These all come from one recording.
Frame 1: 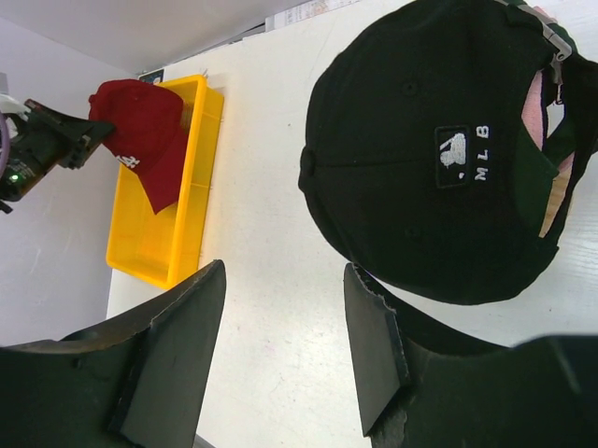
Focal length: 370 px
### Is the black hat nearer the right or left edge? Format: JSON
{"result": "right"}

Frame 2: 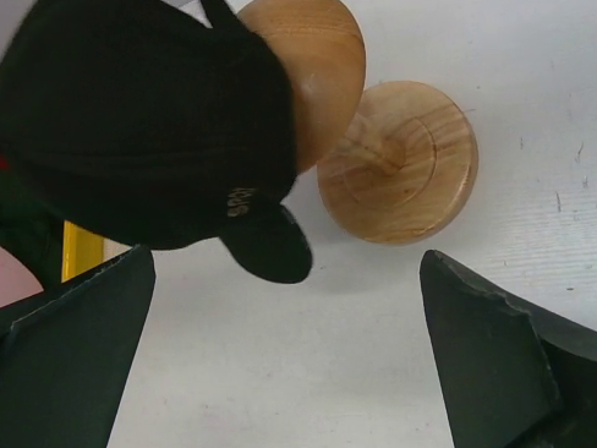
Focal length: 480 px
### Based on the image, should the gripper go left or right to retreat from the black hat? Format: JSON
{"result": "right"}

